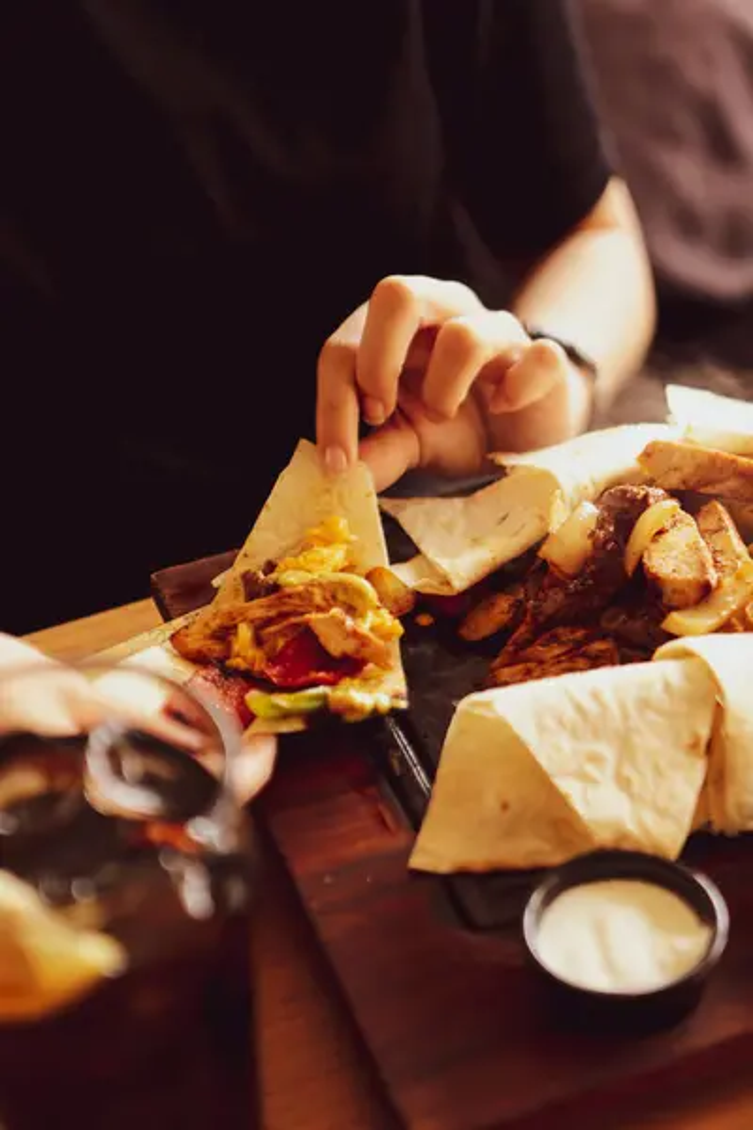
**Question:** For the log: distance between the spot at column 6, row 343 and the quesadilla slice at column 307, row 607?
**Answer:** about 24.4 centimetres

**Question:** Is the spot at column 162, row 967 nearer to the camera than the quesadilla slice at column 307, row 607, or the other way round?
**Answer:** the spot at column 162, row 967

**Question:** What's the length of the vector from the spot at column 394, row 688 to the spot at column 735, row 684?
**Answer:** about 13.0 centimetres

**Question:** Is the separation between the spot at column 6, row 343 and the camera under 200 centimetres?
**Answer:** yep

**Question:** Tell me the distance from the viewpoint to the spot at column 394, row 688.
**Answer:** about 77.3 centimetres

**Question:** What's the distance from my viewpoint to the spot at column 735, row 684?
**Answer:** about 70.9 centimetres

